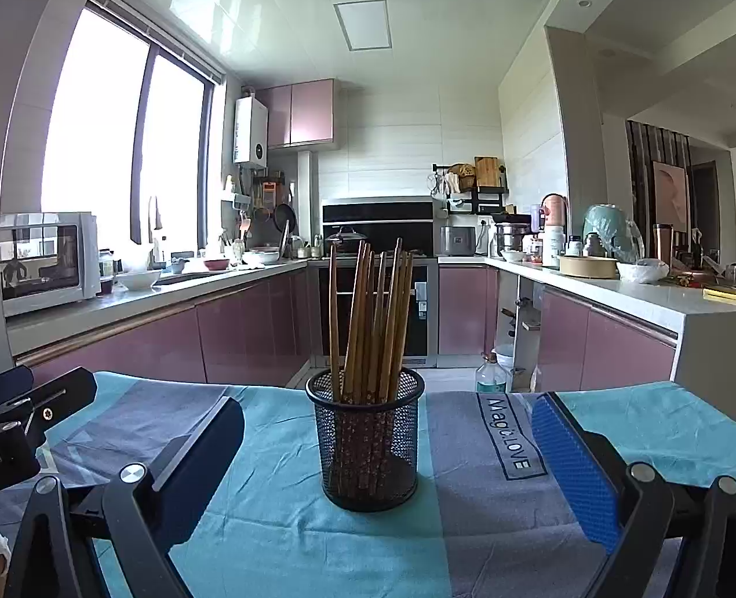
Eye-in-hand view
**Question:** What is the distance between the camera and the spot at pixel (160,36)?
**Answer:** 139 cm

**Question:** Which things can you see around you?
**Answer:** I can see chopsticks in a mesh holder, a tablecloth, a microwave, cabinets, bowls, a window and a plastic bottle.

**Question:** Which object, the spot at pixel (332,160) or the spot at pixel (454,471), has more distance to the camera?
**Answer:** the spot at pixel (332,160)

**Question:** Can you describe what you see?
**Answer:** I see a kitchen with pink cabinets and pale countertops, and in front of me a cloth-covered table holding a black mesh cup of wooden chopsticks, with gripper jaws on either side.

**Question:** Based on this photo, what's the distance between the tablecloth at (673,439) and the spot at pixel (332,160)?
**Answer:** 311 cm

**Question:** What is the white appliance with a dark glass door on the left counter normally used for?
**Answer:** Heating food.

